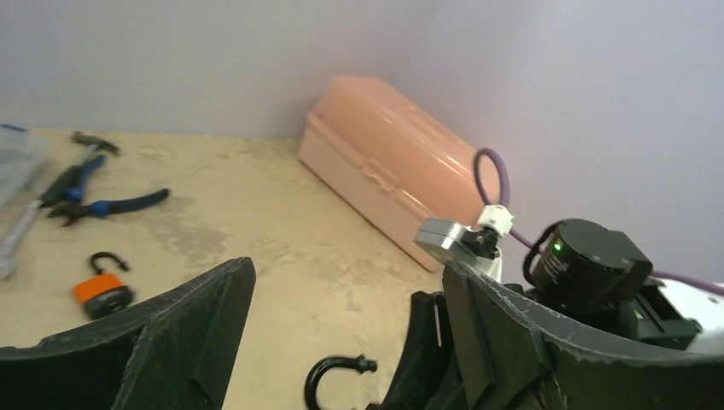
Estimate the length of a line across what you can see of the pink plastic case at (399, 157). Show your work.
Real size ≈ 25.5 cm
Edge pixels: (356, 210), (431, 118)
Apparent size = √((431 - 356)² + (210 - 118)²) = 119 px
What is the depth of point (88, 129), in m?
0.60
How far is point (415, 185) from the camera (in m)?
0.70
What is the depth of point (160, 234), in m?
0.52
